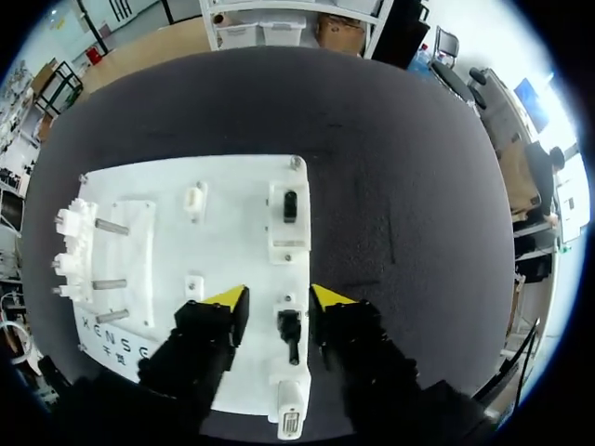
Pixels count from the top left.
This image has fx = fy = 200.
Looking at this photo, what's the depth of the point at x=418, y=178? Approx. 0.187 metres
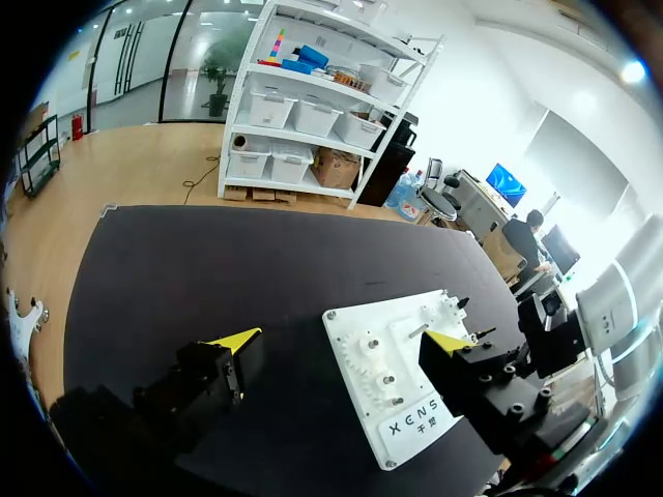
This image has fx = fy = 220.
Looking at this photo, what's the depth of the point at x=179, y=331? Approx. 0.196 metres
